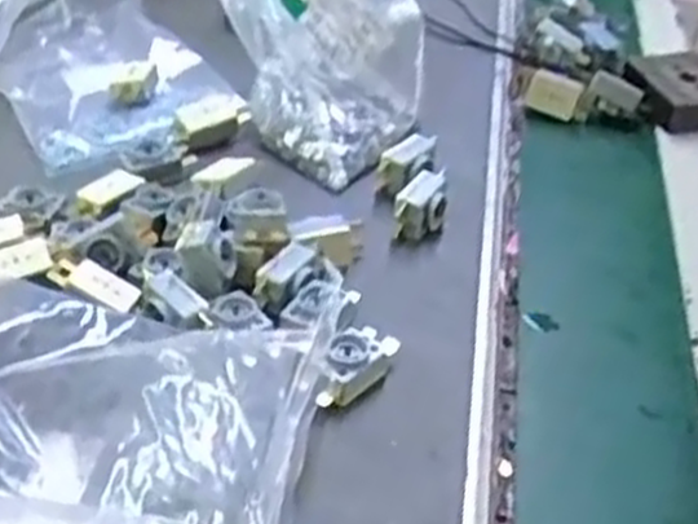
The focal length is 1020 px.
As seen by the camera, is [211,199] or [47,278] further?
[211,199]

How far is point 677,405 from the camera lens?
0.57m

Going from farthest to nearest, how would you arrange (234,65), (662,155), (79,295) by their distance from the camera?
(662,155) → (234,65) → (79,295)

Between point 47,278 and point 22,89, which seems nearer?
point 47,278

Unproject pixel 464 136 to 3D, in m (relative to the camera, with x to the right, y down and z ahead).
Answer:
(0.080, -0.087, 0.735)

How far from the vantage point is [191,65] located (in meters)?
0.75

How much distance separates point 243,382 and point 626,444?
0.20 meters

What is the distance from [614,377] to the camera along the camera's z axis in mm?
583

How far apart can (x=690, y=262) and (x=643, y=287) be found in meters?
0.05

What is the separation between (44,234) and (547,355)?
0.30 metres

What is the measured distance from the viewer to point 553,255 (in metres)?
0.70

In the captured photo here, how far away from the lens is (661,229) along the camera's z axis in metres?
0.72

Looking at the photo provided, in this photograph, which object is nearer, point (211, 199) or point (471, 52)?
point (211, 199)

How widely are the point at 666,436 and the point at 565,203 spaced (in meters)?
0.24

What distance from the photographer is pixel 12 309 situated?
513mm

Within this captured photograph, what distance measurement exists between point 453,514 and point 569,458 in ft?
0.33

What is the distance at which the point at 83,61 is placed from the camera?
2.486ft

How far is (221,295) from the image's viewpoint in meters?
0.55

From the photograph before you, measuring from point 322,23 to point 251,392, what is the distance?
0.919ft

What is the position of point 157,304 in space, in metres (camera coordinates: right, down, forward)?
(-0.102, 0.023, 0.535)

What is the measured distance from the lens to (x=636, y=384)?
58.1cm

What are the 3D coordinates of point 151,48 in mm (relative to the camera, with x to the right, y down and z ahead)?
(-149, -160, 774)

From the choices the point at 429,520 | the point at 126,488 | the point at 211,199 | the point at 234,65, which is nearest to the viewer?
the point at 126,488
